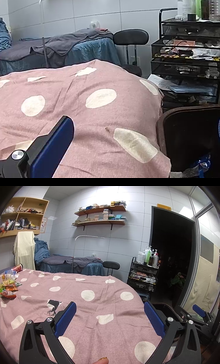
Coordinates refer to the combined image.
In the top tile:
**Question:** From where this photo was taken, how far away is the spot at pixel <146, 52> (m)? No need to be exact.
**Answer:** The camera is 1.49 meters from the spot at pixel <146, 52>.

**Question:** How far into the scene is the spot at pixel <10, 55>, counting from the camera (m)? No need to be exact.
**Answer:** Roughly 1.54 meters from the viewpoint.

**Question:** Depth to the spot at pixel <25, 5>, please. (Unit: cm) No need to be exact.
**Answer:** The depth is 232 centimeters.

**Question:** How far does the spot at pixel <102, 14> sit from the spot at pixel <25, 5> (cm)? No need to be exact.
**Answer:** Around 152 centimeters.

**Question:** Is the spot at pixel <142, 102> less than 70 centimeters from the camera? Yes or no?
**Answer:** Yes

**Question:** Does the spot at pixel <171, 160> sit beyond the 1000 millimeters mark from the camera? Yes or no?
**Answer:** No

